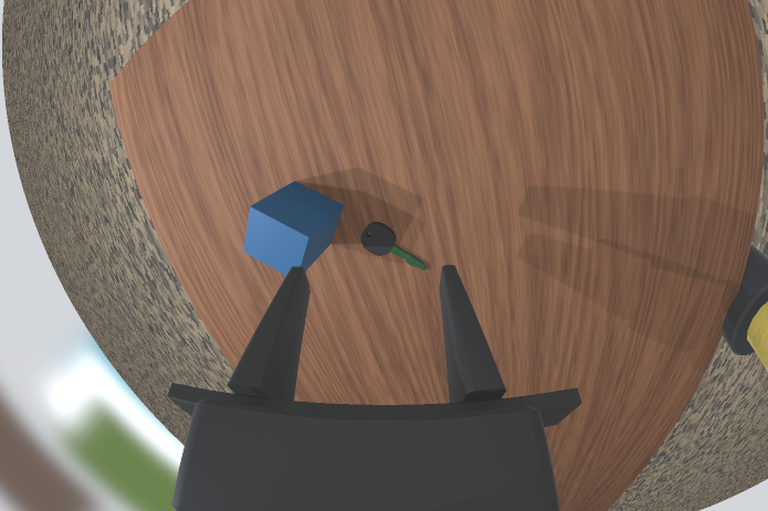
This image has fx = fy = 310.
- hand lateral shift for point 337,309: 4 cm to the left
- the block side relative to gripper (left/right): left
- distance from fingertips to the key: 8 cm
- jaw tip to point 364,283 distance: 10 cm
